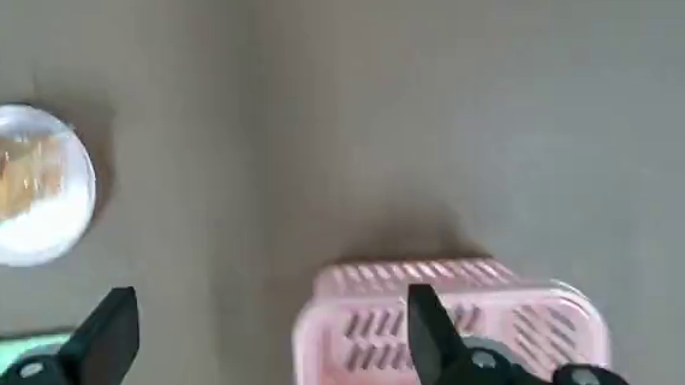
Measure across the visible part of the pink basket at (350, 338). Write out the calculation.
Real span ~ 28.1 cm
Opposite edges: (293, 340), (606, 327)
Span in pixels = sqrt((606 - 293)**2 + (340 - 327)**2) = 313 px
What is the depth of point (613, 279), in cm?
55.9
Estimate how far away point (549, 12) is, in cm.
54.1
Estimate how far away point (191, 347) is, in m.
0.56
